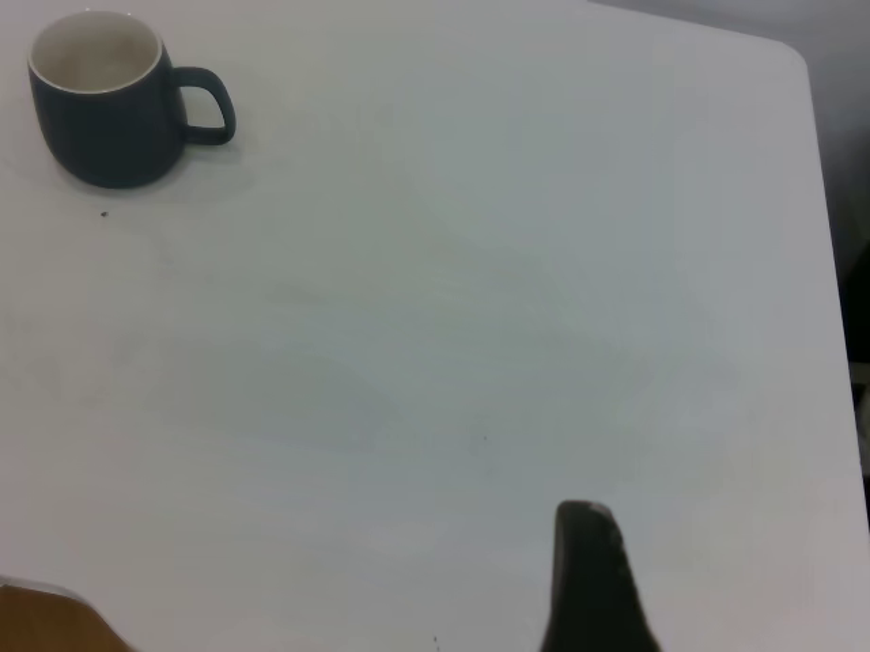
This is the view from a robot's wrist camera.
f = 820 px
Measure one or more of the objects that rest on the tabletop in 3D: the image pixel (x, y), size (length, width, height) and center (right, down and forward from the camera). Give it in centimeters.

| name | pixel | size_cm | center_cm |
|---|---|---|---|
| dark blue mug | [105, 86] | [11.5, 7.6, 8.9] | [-20.0, -14.3, 55.6] |

